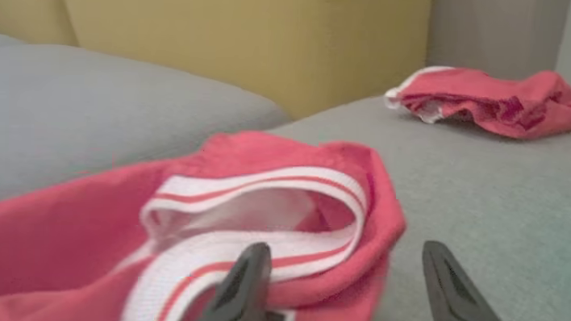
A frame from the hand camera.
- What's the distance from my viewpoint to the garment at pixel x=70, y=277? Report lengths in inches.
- Roughly 5.4 in
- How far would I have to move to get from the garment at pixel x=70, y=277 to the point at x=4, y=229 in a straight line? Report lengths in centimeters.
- Roughly 2.4 cm
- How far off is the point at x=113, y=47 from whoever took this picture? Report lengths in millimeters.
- Roughly 1205 mm
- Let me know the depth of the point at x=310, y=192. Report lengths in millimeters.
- Roughly 118 mm
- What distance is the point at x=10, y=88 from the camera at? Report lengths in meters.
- Roughly 0.691 m
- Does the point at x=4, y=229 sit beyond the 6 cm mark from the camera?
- Yes
